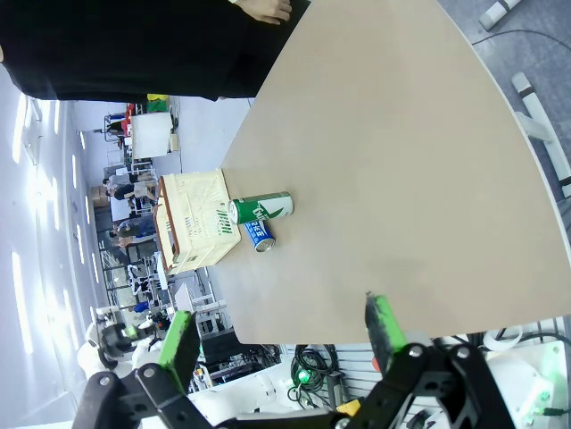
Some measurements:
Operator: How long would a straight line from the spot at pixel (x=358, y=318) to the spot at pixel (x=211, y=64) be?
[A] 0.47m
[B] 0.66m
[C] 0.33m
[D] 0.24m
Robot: B
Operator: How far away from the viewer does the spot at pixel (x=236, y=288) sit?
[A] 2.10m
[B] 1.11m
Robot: B
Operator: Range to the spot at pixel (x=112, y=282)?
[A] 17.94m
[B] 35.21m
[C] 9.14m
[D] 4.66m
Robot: D
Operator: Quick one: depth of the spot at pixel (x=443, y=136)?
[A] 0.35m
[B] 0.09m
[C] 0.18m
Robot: A
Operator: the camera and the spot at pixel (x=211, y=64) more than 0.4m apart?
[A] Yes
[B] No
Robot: A
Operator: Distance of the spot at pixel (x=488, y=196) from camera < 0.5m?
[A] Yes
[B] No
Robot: A
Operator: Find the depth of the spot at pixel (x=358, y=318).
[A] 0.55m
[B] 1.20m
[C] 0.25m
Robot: A
